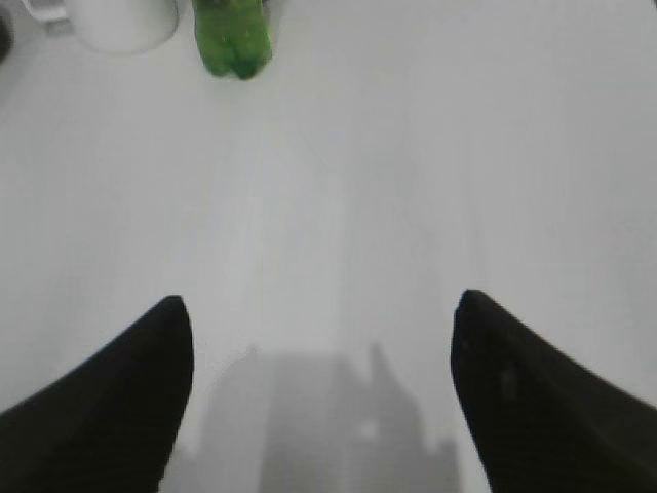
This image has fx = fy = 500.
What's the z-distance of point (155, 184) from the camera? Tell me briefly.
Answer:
Point (155, 184) sits about 34 cm away.
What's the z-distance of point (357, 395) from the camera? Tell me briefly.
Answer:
Point (357, 395) sits about 26 cm away.
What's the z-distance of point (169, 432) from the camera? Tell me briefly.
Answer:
Point (169, 432) sits about 11 cm away.
